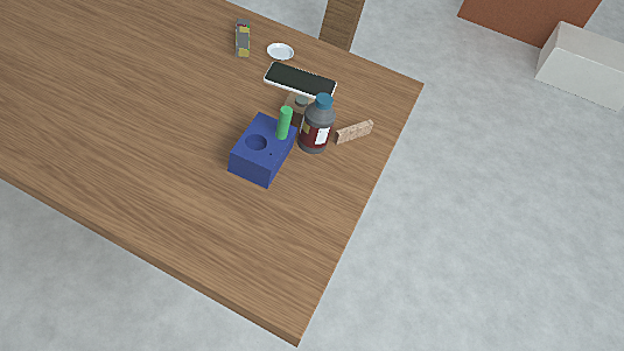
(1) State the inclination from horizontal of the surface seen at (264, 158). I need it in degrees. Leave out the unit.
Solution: 0
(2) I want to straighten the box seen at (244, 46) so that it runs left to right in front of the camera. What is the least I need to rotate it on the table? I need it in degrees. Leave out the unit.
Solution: 85
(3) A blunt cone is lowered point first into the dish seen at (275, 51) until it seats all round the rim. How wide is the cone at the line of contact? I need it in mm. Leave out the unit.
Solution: 54
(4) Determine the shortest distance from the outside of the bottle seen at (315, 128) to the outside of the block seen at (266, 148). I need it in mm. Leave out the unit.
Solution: 11
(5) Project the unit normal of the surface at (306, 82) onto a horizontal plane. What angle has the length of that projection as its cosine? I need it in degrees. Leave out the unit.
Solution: 90
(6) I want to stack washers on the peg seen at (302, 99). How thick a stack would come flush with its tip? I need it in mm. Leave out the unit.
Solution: 8
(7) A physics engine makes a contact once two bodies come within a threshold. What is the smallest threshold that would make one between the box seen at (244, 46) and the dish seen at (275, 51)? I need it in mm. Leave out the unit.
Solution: 39
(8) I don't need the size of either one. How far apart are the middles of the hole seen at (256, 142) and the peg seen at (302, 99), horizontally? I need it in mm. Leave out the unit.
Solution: 159
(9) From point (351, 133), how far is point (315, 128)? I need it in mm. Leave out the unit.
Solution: 99
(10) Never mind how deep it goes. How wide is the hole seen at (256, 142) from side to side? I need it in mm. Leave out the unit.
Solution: 37
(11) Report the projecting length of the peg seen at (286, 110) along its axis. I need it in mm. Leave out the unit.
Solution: 60
